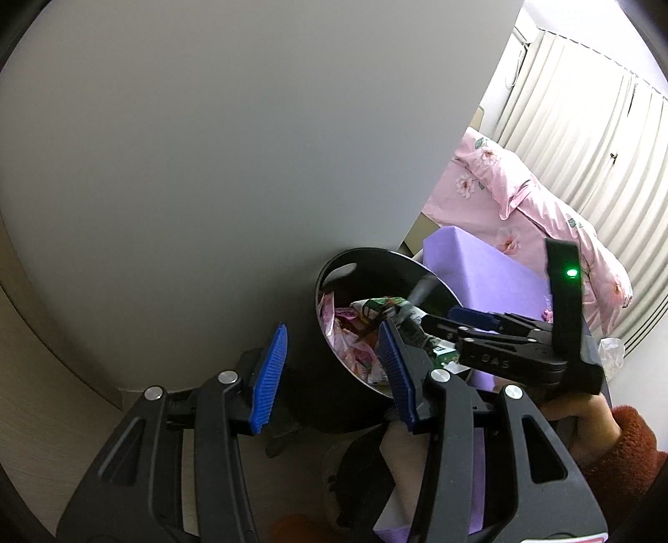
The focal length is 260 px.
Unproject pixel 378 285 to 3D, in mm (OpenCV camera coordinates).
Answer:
(71, 26, 380)

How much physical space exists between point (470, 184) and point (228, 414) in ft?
3.64

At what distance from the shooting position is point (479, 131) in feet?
7.30

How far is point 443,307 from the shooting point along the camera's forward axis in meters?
0.34

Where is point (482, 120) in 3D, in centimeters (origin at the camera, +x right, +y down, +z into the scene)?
(170.2, -166.2, 217.6)

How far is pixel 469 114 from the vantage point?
0.22 meters

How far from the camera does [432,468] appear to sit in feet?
0.14

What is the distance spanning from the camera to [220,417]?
2.31 inches

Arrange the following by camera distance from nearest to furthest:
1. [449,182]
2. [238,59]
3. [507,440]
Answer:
[507,440]
[238,59]
[449,182]

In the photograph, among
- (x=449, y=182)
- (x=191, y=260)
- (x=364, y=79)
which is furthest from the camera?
(x=449, y=182)

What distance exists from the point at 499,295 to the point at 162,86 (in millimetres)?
515

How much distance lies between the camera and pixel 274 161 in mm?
203

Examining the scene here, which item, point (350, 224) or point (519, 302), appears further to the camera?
point (519, 302)

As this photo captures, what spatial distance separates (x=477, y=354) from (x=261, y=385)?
14.6 centimetres

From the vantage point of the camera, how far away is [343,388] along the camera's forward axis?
230 mm

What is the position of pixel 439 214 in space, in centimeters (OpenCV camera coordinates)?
(49.1, -24.1, 108.1)

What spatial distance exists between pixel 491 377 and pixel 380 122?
0.30 metres

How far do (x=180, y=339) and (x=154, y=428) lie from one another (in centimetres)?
35.3

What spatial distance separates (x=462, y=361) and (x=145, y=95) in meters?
0.30

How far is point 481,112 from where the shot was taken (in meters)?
2.06

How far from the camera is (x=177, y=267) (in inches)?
9.56

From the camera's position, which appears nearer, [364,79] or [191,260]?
[364,79]

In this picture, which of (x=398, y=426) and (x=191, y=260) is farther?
(x=398, y=426)
